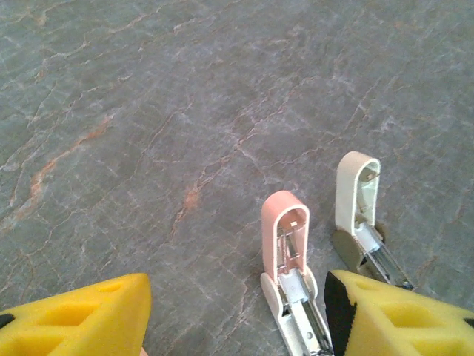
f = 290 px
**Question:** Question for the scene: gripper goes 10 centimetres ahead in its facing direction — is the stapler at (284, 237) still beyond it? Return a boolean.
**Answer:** False

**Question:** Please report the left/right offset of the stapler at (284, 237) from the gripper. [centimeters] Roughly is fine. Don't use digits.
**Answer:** Right: three centimetres

